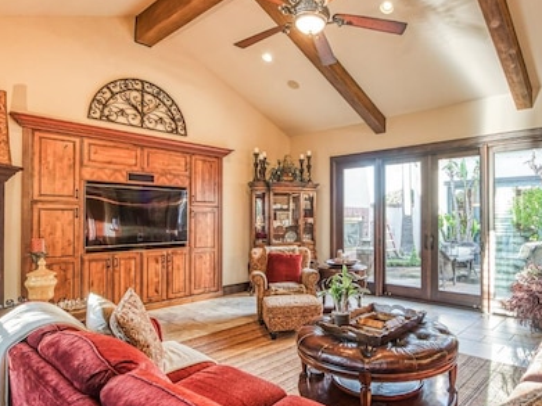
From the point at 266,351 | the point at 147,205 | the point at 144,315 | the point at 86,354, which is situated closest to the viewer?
the point at 86,354

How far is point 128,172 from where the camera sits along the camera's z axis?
5823 millimetres

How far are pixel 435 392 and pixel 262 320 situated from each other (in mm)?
2396

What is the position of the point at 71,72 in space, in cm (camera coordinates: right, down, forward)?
(-249, -165, 542)

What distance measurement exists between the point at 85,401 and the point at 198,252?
17.1 feet

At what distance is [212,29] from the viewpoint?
5.78m

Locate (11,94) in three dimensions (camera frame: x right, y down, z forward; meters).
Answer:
(-2.91, -1.24, 4.93)

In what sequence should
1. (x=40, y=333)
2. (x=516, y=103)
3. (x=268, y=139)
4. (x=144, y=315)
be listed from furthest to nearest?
(x=268, y=139) → (x=516, y=103) → (x=144, y=315) → (x=40, y=333)

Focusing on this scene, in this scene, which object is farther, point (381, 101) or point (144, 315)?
point (381, 101)

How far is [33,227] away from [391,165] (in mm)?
5027

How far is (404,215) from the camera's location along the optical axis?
6.48 metres

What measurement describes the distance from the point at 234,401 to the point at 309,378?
3.67 ft

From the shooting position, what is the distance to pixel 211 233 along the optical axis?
677cm

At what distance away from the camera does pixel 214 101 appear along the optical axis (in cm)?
689

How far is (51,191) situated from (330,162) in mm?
4366

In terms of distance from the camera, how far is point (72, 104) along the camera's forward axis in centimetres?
544

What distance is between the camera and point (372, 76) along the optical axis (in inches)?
227

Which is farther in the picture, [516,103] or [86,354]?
[516,103]

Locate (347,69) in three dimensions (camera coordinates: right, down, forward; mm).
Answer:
(1099, -1900, 5779)

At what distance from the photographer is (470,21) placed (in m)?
4.28

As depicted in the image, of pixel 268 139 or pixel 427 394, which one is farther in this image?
pixel 268 139

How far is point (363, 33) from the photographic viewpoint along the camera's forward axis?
5008 millimetres

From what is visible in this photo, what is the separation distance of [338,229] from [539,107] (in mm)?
3665
